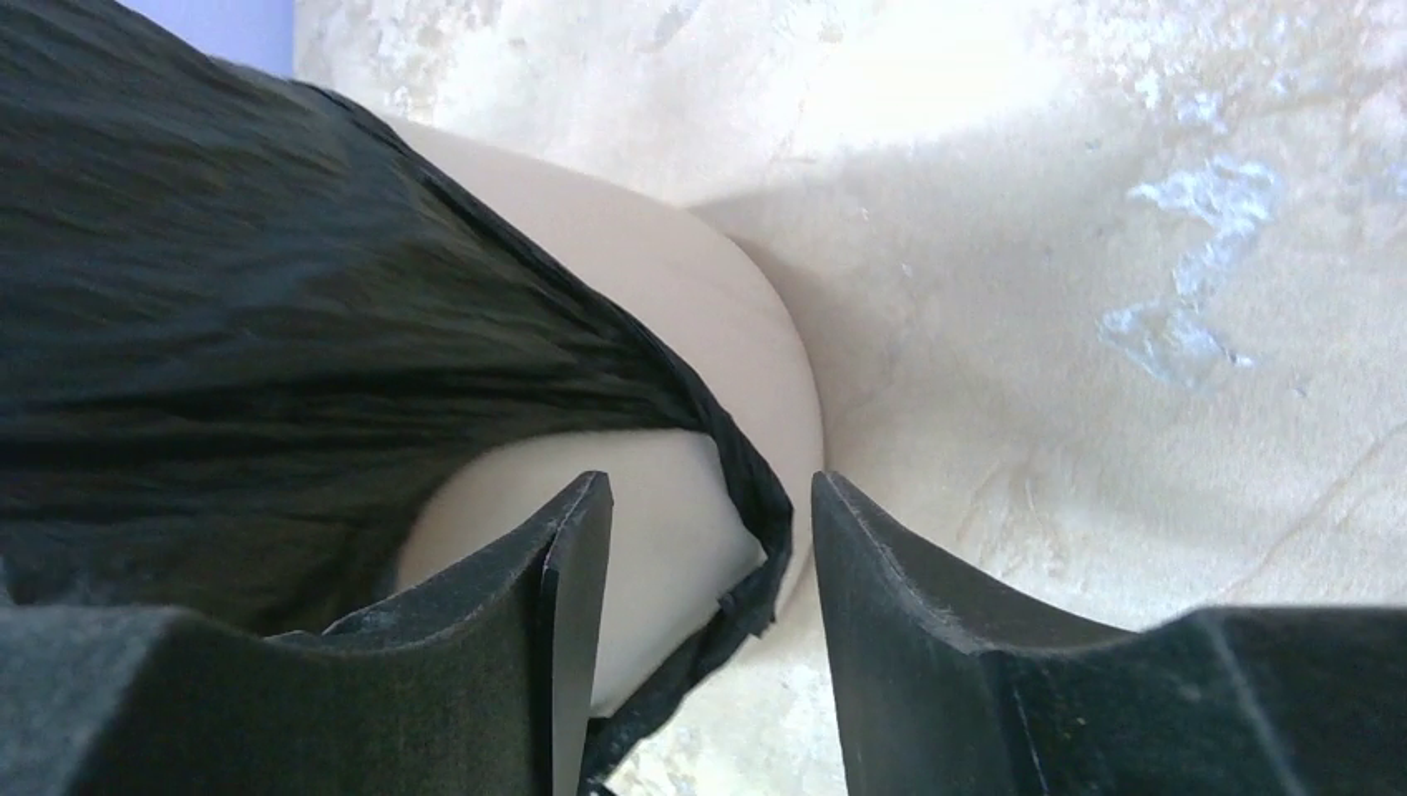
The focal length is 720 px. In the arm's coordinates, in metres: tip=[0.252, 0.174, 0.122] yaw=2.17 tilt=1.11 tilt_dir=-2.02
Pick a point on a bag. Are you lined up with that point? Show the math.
Bag: at (291, 330)
Going straight down, the gripper lands at: (969, 456)
Offset right in the picture ≈ -0.036 m
Offset up in the picture ≈ 0.029 m
Picture right, in the arm's axes = (cos(yaw), sin(yaw)) = (cos(2.17), sin(2.17)) = (-0.564, 0.826)
Picture up, in the arm's axes = (-sin(yaw), cos(yaw)) = (-0.826, -0.564)
Move = offset right × picture right + offset up × picture up = -0.036 × (-0.564, 0.826) + 0.029 × (-0.826, -0.564) = (-0.004, -0.046) m
New position = tip + move = (0.252, 0.174) + (-0.004, -0.046) = (0.248, 0.128) m
Distance to move = √((-0.004)² + (-0.046)²) = 0.046 m
Lined up (within 0.02 m)? 0.046 ≥ 0.02, so no
